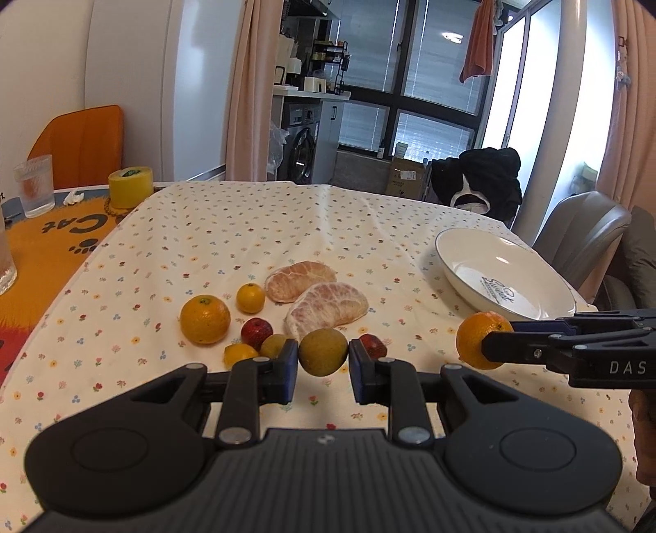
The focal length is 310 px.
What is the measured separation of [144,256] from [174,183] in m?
0.278

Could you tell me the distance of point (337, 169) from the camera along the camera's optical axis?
2808 millimetres

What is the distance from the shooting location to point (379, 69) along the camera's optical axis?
2.322 metres

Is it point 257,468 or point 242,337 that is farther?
point 242,337

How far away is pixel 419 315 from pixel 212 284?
202 millimetres

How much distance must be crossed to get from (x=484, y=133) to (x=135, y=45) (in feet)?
8.260

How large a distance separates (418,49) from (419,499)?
9.880 ft

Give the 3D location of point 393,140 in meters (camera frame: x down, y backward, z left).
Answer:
(-1.254, -2.606, -0.634)

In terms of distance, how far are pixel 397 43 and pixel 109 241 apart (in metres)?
2.902

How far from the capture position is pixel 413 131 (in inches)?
99.82

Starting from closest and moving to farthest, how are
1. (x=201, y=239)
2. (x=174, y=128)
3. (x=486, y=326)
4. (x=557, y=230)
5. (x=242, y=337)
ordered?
(x=486, y=326) → (x=242, y=337) → (x=201, y=239) → (x=174, y=128) → (x=557, y=230)

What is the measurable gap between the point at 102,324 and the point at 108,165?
2.711ft

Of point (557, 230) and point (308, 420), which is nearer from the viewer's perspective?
point (308, 420)

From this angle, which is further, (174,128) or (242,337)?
(174,128)

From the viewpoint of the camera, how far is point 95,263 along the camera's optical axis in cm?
26.7

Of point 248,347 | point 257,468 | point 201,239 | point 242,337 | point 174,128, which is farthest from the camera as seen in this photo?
point 174,128

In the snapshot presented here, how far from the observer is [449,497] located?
40 millimetres

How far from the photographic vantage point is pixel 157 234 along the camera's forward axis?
31.4 cm

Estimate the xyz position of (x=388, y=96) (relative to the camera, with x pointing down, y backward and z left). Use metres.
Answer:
(-1.623, -2.407, -0.568)

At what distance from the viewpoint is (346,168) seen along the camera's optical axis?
278.7 cm

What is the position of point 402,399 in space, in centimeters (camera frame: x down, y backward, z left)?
(3.4, -7.6, -2.1)

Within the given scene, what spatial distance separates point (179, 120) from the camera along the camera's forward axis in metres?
0.797

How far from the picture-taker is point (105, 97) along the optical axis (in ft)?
2.448
